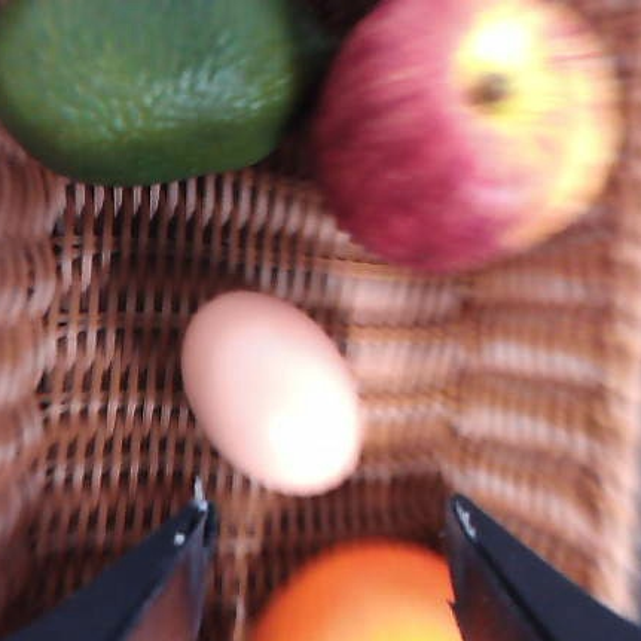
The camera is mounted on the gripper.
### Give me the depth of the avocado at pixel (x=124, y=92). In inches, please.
5.8 in

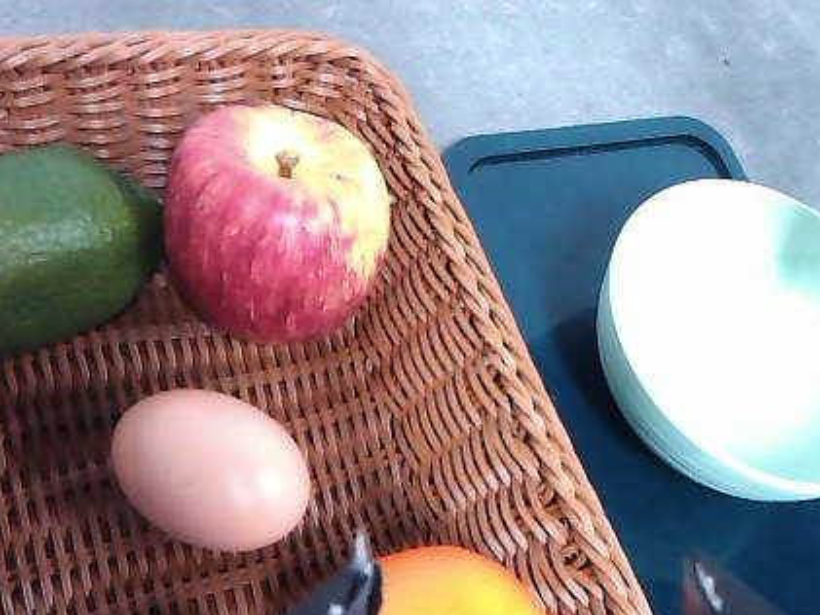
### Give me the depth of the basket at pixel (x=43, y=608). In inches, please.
10.1 in

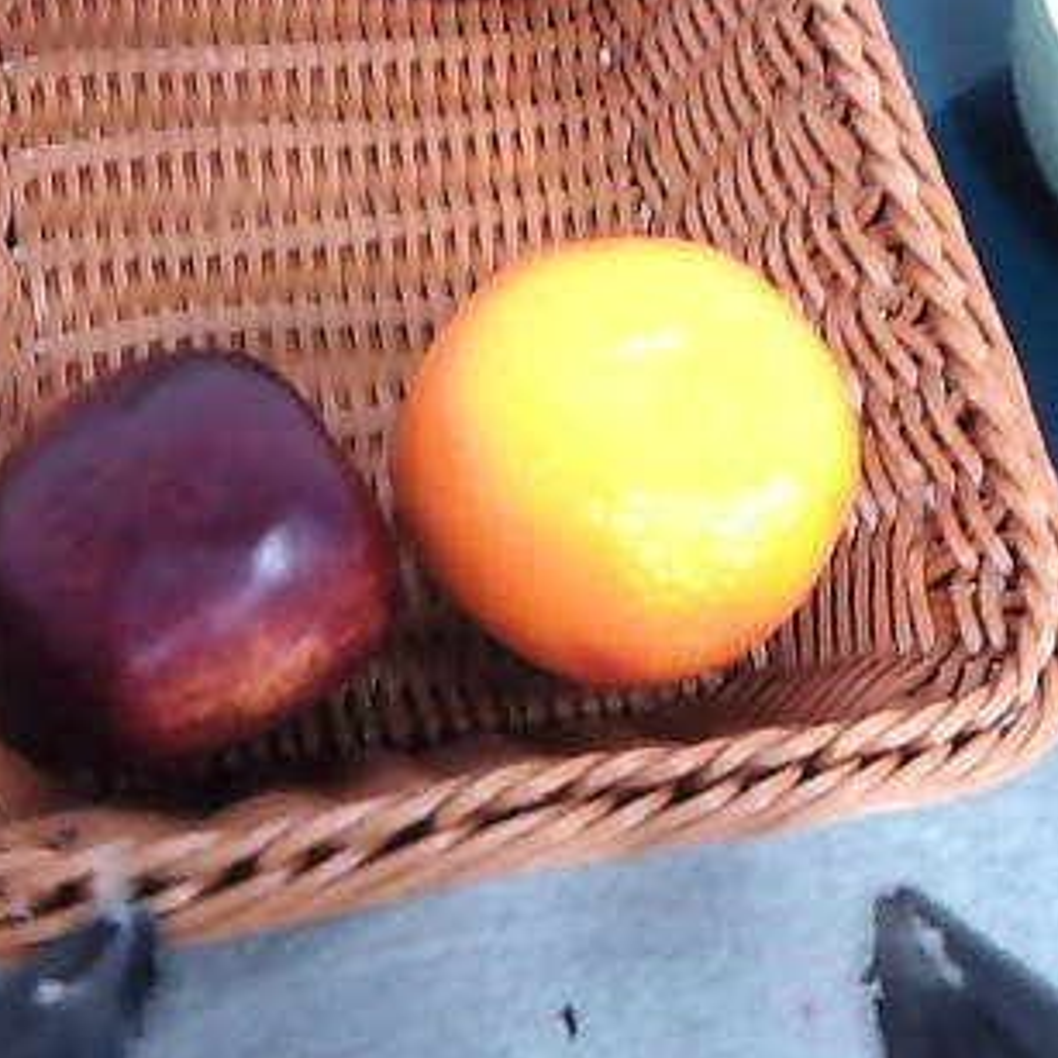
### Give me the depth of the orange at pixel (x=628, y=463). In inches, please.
9.4 in

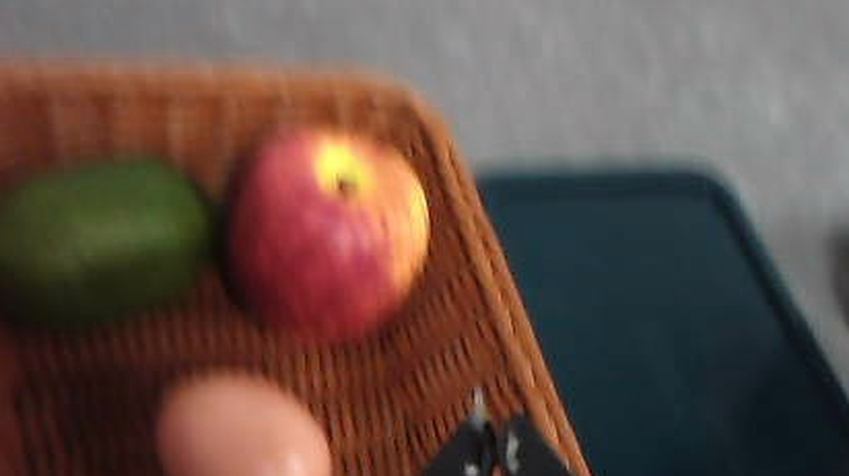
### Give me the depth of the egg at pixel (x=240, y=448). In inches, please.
11.3 in

